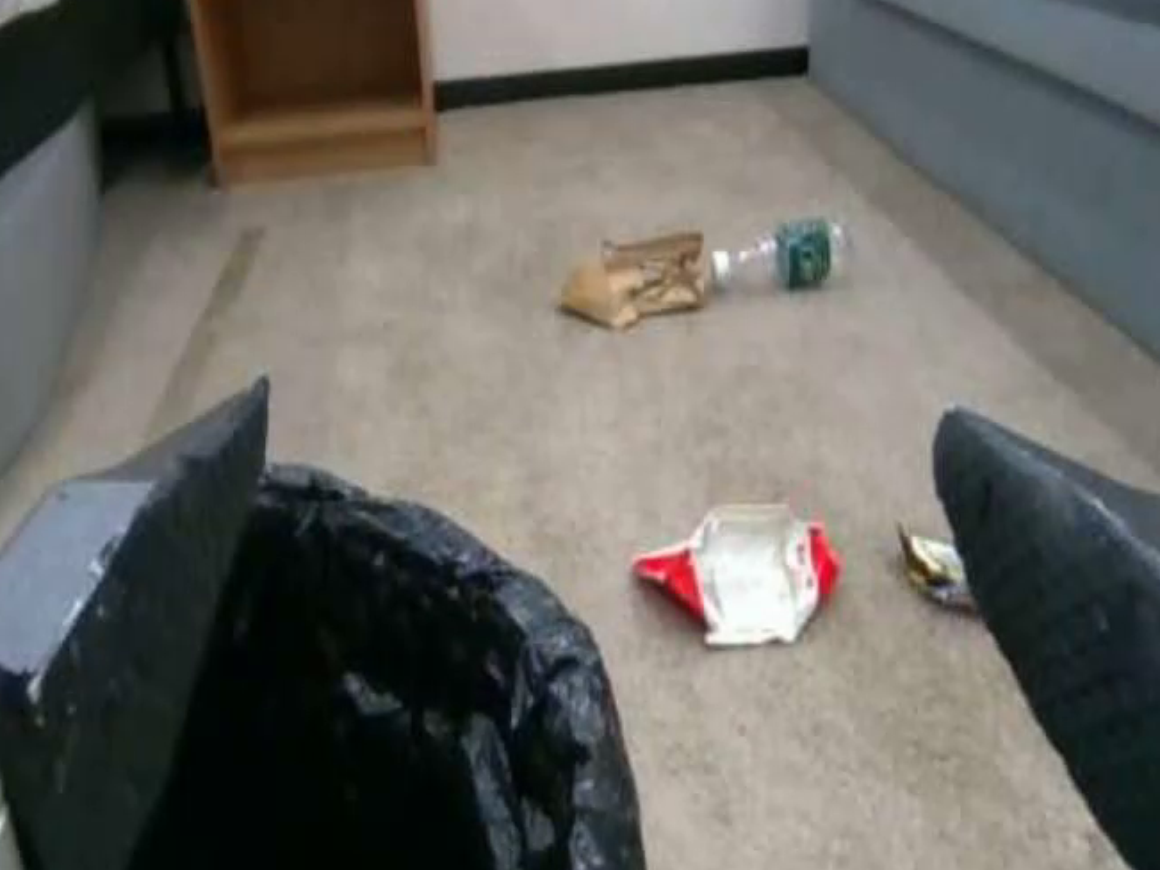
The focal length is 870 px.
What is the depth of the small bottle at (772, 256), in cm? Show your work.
True size ~ 16.8 cm
Endpoints: (712, 262), (845, 250)
Size in pixels = sqrt((845 - 712)**2 + (262 - 250)**2) = 134 px
Depth = focal length * true size / size in pixels = 870 * 16.8 / 134 = 109.1 cm
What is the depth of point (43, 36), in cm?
110.3
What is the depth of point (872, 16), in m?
1.54
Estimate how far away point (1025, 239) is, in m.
1.15
